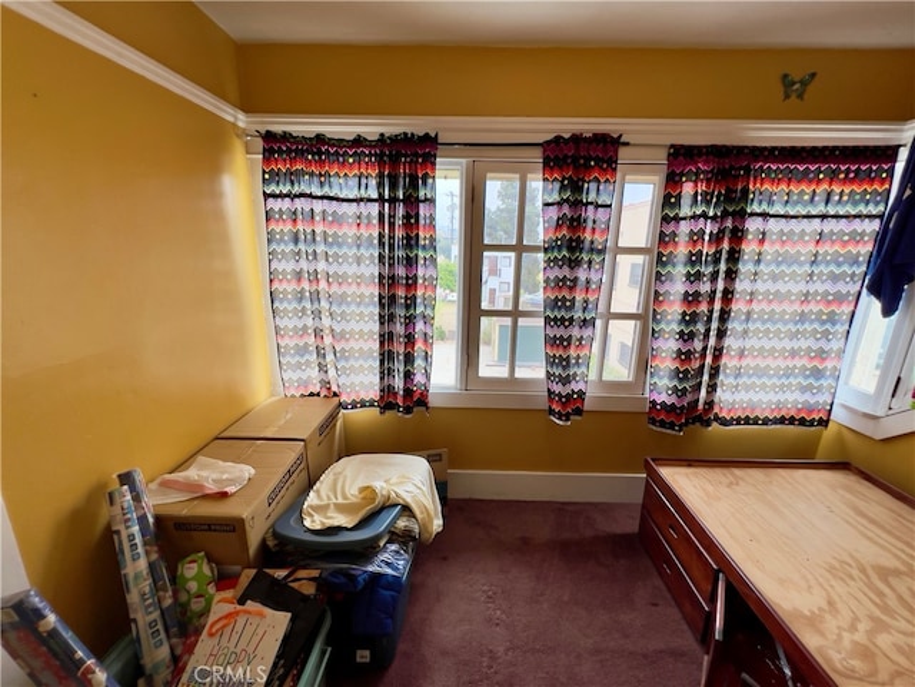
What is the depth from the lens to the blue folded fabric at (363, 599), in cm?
126.5
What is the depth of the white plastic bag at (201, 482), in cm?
126.9
